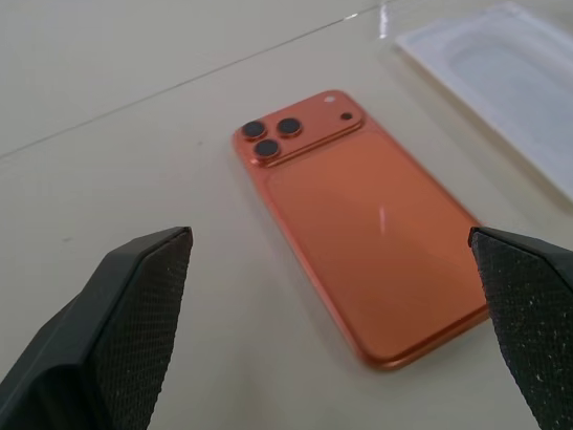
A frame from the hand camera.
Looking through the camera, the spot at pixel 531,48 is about 250 mm away.
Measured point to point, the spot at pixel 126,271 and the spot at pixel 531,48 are 279 mm apart.
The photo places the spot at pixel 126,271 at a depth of 72 mm.
